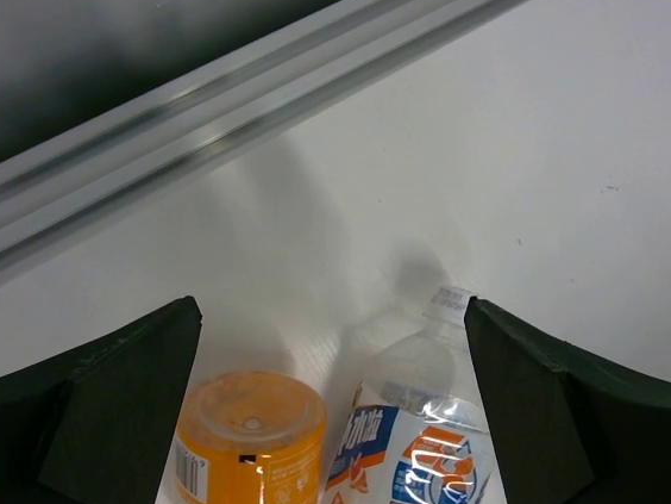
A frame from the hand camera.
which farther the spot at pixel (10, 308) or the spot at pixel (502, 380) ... the spot at pixel (10, 308)
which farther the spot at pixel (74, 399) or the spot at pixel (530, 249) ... the spot at pixel (530, 249)
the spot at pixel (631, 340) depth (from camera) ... 28.5 cm
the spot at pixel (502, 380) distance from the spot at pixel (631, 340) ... 22.4 cm
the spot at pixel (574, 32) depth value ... 27.8 cm
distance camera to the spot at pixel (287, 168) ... 25.0 cm
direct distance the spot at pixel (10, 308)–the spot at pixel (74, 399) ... 18.0 cm
